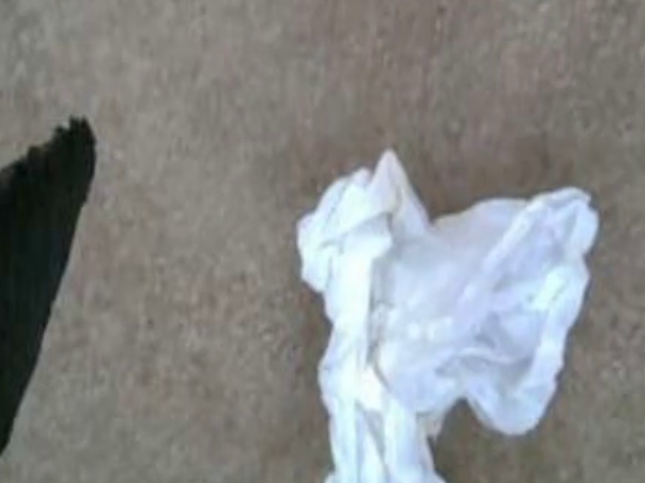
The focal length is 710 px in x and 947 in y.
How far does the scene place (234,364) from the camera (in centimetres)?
25.0

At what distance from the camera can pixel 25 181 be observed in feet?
0.329

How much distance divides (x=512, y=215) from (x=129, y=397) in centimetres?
14.1

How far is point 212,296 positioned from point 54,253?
141 millimetres

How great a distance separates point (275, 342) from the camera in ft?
0.812

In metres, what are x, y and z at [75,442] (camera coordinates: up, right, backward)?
(-0.053, -0.089, -0.262)

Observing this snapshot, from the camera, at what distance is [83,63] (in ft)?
0.807

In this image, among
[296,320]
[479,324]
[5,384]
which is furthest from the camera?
[296,320]

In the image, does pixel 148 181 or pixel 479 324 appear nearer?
pixel 479 324

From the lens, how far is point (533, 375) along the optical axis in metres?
0.219

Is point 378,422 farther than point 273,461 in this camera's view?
No

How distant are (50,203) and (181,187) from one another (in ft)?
0.461

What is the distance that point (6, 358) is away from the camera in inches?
3.70

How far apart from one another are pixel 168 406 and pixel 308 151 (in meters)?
0.084

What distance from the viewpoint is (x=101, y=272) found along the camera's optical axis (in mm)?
254

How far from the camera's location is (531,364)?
21.7 centimetres

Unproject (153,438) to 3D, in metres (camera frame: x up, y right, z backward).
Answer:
(-0.051, -0.059, -0.258)

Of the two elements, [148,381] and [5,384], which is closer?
[5,384]

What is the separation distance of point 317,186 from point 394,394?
0.059 meters

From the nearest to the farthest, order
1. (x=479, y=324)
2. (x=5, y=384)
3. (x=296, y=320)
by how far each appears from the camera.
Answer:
(x=5, y=384)
(x=479, y=324)
(x=296, y=320)

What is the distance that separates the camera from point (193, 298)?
0.820 ft

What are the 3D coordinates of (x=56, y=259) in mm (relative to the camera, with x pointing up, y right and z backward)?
(-2, -40, -109)

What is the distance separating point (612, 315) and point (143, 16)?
0.172m
